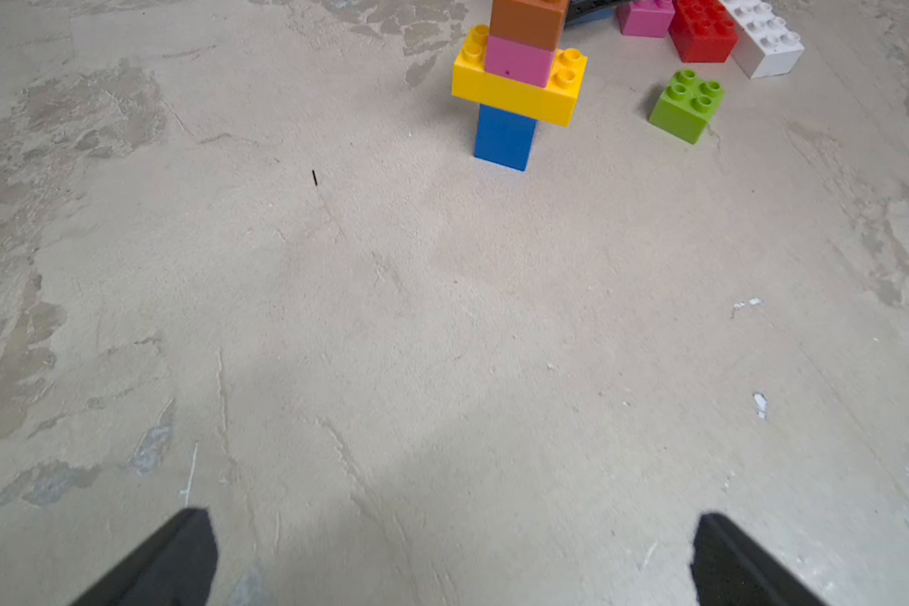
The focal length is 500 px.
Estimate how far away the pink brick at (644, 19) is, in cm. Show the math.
Real size ≈ 3.9 cm
Endpoints: (621, 31), (672, 6)
Apparent size = √((672 - 621)² + (31 - 6)²) = 57 px
Depth = focal length · real size / apparent size = 500 · 3.9 / 57 = 34.2 cm
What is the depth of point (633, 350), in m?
0.234
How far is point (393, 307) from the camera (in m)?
0.238
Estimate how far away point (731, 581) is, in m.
0.084
